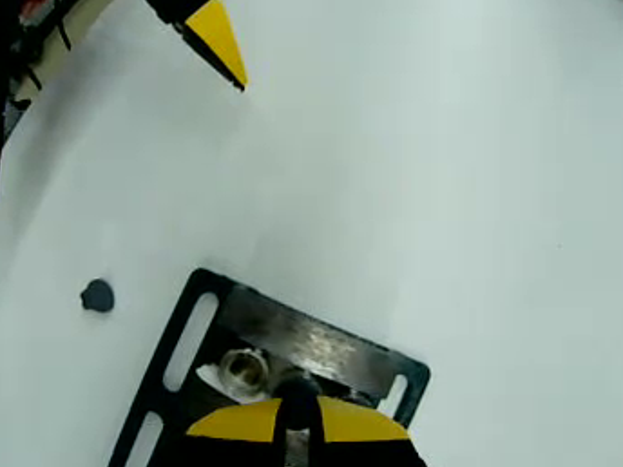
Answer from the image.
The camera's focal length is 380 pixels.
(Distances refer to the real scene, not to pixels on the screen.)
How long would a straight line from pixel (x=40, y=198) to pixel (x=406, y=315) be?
approx. 22.9 centimetres
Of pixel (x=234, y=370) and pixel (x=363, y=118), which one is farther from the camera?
pixel (x=363, y=118)
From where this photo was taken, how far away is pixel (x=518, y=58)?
approx. 24.6 centimetres
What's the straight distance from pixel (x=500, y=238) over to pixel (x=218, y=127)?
approx. 18.0 centimetres
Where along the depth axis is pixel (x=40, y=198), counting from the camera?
approx. 19.7 centimetres
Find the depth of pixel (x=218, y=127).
approx. 21.4 centimetres
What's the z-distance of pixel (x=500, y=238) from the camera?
approx. 20.9 centimetres
